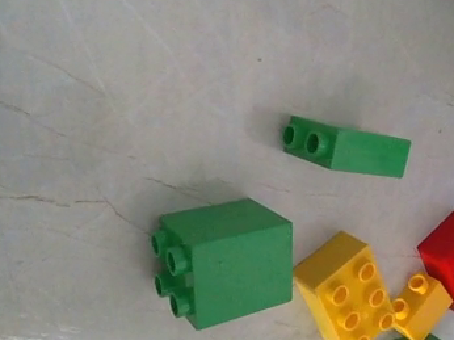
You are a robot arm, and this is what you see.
### Which side is the green cube seen at <225, 260> on compared to the flat green brick seen at <345, 145> in the image, right or left?
Left.

### Hey, quick question: would the green cube seen at <225, 260> be too wide for the gripper if the fingers open to 8 centimeters? (Y/N)
N.

### Which way, right or left, should the yellow brick seen at <348, 292> be shifted to be centred horizontally in the image?
Left.

### With the green cube seen at <225, 260> as the fixed target, is the flat green brick seen at <345, 145> moved down or up in the image?
Down.

### Toward the flat green brick seen at <345, 145>, does the yellow brick seen at <348, 292> need to move up or down in the image?
Up.

### Would the gripper, opening to 3 centimeters, be too small for the flat green brick seen at <345, 145>? (Y/N)
N.

